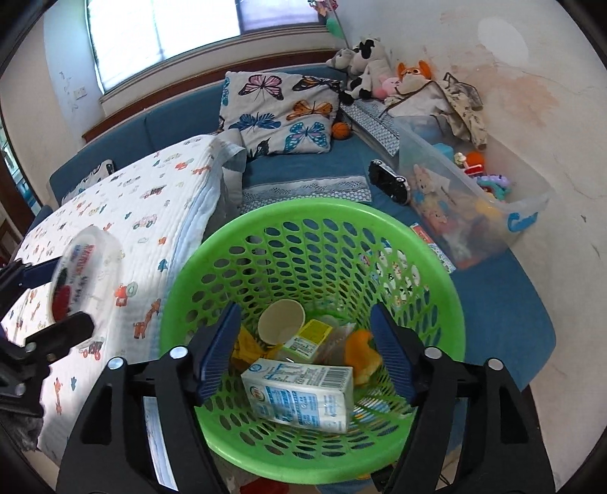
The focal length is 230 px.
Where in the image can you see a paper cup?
(280, 321)

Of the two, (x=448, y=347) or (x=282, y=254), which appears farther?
(x=282, y=254)

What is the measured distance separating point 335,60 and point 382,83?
1.124ft

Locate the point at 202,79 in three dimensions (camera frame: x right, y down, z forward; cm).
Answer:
(-65.2, -104.5, 109.5)

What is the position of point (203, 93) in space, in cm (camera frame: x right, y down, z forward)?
(-53.7, -79.4, 95.1)

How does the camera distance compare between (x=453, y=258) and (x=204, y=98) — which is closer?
(x=453, y=258)

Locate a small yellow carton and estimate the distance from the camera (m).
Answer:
(307, 336), 0.283 m

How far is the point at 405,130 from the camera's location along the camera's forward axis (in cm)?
51.8

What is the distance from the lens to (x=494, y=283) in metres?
0.463

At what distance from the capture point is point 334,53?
1.140 m

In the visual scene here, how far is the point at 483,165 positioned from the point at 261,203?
74.2 cm

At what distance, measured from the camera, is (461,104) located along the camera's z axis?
497 mm

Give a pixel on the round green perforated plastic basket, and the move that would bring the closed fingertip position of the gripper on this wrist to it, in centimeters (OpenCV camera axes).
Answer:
[310,244], offset (0.6, -3.8, 16.9)

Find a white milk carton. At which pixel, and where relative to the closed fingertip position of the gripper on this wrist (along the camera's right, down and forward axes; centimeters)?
(299, 391), offset (-0.6, 9.4, 5.1)

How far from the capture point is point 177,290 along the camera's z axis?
0.202 m

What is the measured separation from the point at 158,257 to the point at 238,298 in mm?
115

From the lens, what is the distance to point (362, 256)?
281 mm

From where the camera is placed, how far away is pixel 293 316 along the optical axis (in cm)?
33.3

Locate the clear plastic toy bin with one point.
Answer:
[489,204]

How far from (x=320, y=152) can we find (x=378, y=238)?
0.817 meters

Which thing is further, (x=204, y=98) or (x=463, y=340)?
(x=204, y=98)

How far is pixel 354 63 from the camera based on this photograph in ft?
2.924
